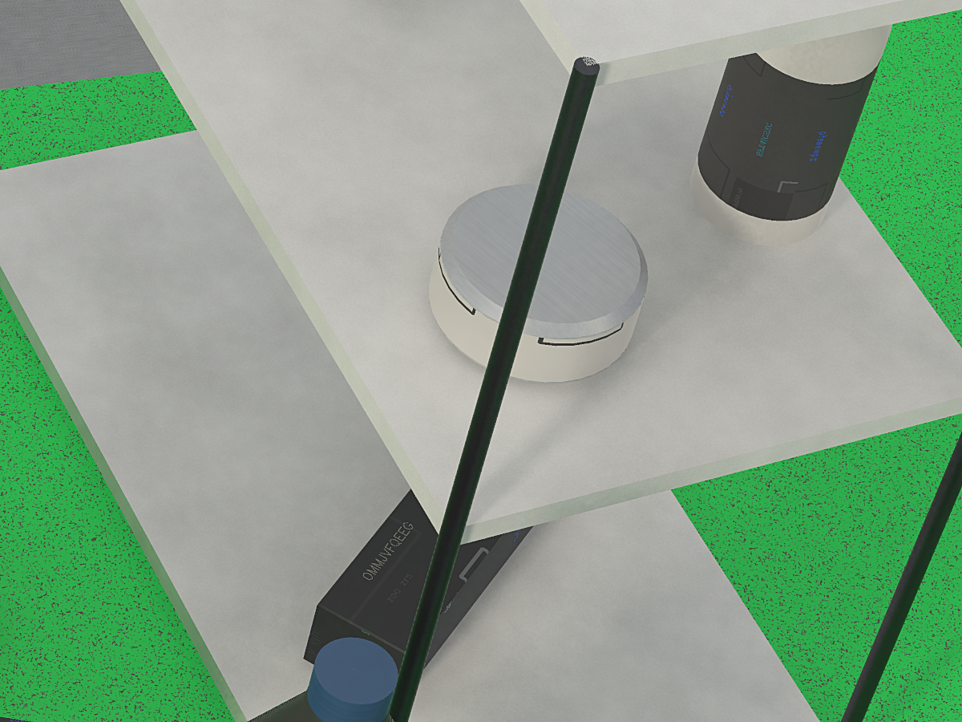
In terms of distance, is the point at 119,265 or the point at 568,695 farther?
the point at 119,265

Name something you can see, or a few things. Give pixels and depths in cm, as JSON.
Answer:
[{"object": "can", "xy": [567, 293], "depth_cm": 162.3}]

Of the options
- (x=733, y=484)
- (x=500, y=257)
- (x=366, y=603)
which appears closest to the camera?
(x=500, y=257)

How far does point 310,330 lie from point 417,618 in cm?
38.7

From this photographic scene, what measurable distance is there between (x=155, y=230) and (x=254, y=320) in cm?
7.3

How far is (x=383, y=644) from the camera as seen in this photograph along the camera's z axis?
1.800 meters

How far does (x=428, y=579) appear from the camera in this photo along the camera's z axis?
1592mm

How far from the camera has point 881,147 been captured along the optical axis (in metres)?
2.161

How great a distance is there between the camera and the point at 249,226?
2.014m

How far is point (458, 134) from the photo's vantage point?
1.725 meters

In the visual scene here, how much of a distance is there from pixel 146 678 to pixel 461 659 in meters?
0.143

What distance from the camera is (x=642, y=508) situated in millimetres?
1937

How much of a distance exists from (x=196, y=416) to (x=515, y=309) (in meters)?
0.469

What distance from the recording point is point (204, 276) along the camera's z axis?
1.985 meters

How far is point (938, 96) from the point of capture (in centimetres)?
219.8

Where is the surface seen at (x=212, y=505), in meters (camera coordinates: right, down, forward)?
(-0.124, 0.067, 1.886)

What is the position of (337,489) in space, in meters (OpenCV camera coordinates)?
(-0.067, 0.060, 1.908)

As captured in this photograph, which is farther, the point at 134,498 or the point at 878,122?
the point at 878,122
